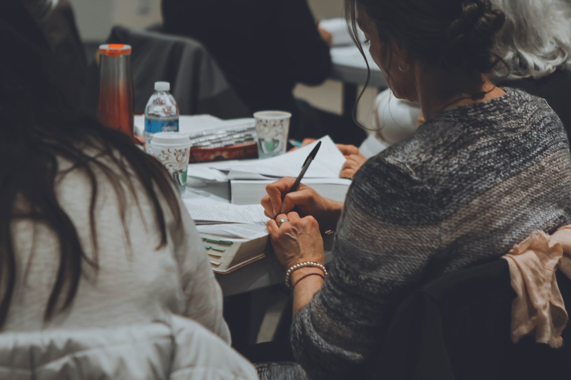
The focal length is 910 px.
1. Does the plastic water bottle at (160, 113) stretch wider than 0.2 ft? Yes or no?
Yes
2. checking depth order, the open book on table at (231, 233) or the plastic water bottle at (160, 113) nearer the camera?
The open book on table
